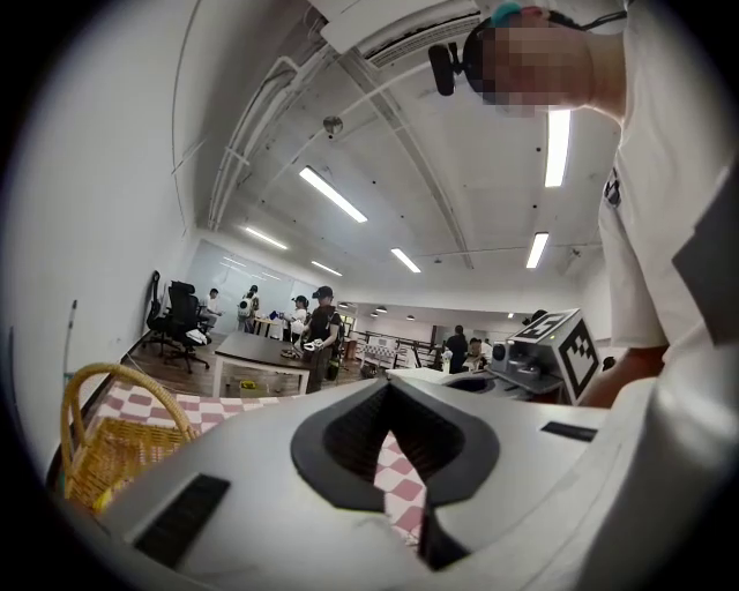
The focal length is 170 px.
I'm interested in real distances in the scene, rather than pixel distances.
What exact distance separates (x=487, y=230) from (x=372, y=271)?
12.446 ft

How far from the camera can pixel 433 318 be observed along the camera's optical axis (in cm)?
509.4

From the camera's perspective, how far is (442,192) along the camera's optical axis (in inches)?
91.92

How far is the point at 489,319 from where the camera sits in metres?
4.566

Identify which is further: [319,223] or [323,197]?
[319,223]

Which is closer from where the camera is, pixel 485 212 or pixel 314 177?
pixel 314 177

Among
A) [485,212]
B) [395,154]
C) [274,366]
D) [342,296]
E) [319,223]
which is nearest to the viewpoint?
[274,366]

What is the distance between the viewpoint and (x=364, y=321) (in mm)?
5808

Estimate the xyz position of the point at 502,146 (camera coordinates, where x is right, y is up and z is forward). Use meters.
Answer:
(1.433, 1.699, 1.446)

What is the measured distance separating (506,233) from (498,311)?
2025 mm

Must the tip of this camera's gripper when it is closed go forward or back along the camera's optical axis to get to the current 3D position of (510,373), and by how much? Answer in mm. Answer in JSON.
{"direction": "forward", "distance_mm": 26}

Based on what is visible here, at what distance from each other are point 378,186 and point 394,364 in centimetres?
419.5

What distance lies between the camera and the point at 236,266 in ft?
12.871

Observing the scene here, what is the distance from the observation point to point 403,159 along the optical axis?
216.6cm

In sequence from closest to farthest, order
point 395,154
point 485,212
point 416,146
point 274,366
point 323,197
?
point 274,366, point 416,146, point 395,154, point 485,212, point 323,197

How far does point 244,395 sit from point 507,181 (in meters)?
4.261

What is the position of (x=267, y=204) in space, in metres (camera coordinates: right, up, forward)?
(-2.967, 2.215, 3.813)

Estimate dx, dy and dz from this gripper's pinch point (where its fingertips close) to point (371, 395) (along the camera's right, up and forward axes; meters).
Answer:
(-0.013, -0.004, -0.024)

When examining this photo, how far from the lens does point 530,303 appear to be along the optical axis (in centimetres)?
358.5

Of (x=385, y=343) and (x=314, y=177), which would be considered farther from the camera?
(x=385, y=343)

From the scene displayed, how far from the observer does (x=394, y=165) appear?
230.2 cm

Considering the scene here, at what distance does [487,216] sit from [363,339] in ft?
15.463

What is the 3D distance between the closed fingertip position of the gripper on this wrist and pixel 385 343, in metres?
4.694

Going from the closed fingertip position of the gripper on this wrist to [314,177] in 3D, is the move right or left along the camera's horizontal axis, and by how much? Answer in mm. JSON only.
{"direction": "left", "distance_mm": 816}

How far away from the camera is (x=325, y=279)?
574.4 cm

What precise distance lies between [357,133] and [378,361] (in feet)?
16.219

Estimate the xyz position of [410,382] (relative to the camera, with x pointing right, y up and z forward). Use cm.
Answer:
(1.8, -5.6, 9.7)
